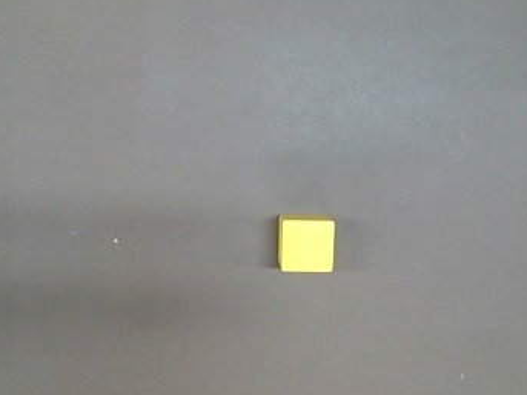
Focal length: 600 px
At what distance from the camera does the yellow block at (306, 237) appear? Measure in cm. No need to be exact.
Roughly 56 centimeters.

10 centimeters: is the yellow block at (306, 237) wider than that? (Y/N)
N

